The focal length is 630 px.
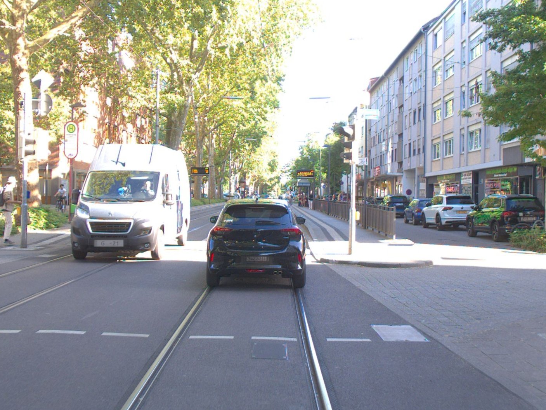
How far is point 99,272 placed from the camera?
12.2 meters

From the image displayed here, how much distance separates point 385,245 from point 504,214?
6.36m

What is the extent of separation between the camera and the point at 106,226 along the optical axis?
14182mm

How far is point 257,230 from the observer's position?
9994 mm

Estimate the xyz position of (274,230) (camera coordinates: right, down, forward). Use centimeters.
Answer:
(3, 38, 998)

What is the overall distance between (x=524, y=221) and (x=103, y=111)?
59.1 metres

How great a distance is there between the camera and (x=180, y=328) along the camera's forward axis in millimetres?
7275

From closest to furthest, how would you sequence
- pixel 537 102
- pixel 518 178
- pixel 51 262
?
pixel 51 262 → pixel 537 102 → pixel 518 178

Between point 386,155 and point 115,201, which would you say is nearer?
point 115,201

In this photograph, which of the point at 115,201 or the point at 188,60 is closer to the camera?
the point at 115,201

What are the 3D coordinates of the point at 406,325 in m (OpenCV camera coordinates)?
(1.62, 1.40, 7.67)

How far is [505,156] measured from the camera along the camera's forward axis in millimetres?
29577

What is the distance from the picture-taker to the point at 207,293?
32.3ft

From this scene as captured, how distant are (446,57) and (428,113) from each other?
5969 mm

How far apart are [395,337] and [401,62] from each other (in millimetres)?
60337

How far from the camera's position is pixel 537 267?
13.8 metres

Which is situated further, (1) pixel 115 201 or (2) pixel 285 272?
(1) pixel 115 201

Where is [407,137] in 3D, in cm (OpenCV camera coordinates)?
(1316, -629, 6145)

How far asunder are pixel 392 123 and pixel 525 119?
163 ft

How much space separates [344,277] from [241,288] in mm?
2393

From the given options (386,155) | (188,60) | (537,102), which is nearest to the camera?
(537,102)

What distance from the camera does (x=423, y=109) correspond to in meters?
54.8

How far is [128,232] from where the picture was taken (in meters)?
13.9
